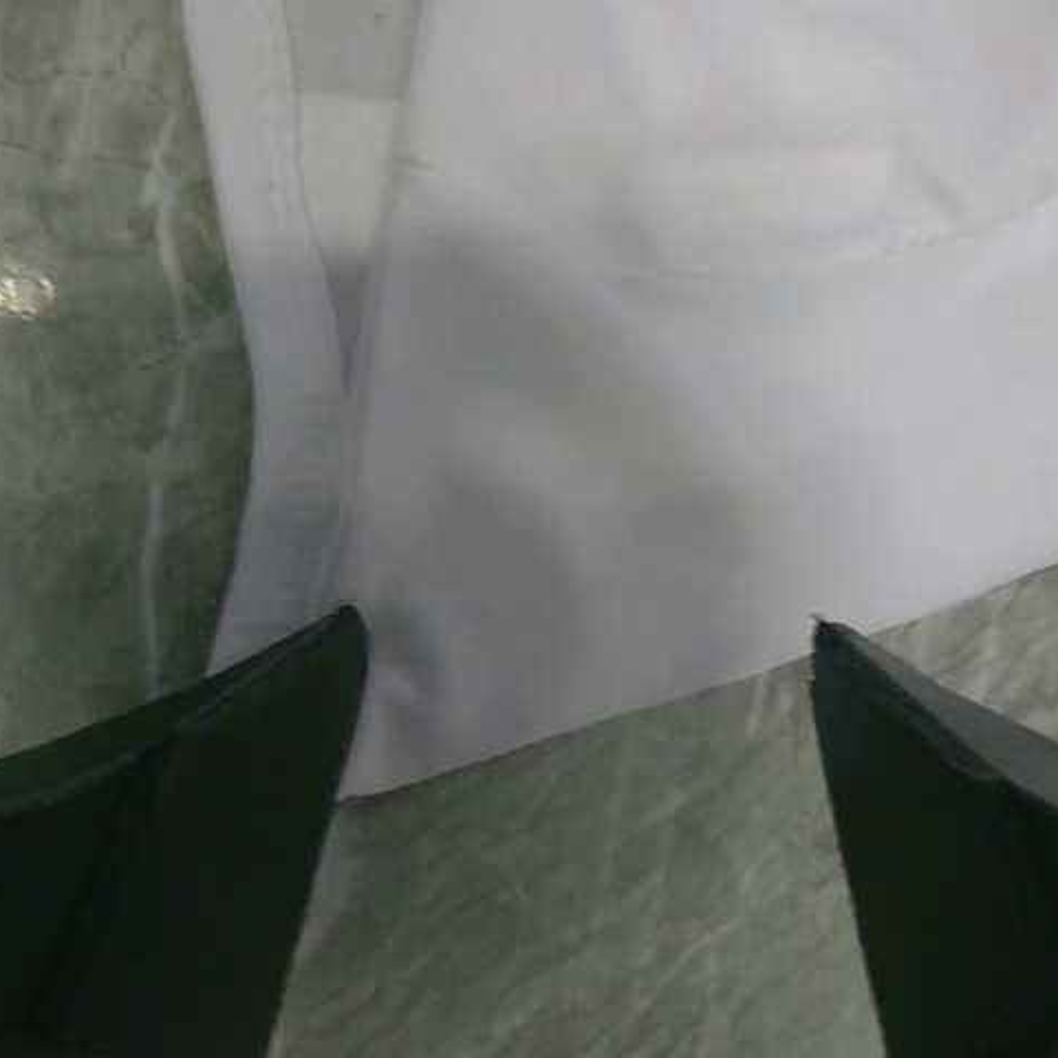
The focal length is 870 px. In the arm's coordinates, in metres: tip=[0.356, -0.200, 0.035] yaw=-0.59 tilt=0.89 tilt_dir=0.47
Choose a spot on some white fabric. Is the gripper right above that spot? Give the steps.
White fabric: at (785, 309)
Going straight down, the gripper lands at: (525, 609)
Error right in the image: about 0.061 m
Error up in the image: about 0.061 m
Image right, in the arm's axes = (cos(yaw), sin(yaw)) = (cos(-0.59), sin(-0.59)) = (0.831, -0.556)
Image up, in the arm's axes = (-sin(yaw), cos(yaw)) = (0.556, 0.831)
Move = error right * image right + error up * image up = 0.061 * (0.831, -0.556) + 0.061 * (0.556, 0.831) = (0.085, 0.017) m
Goal = tip + move = (0.356, -0.200) + (0.085, 0.017) = (0.441, -0.183) m
Distance to move = sqrt(0.085^2 + 0.017^2) = 0.087 m
Lined up (within 0.02 m)? 0.087 >= 0.02, so no
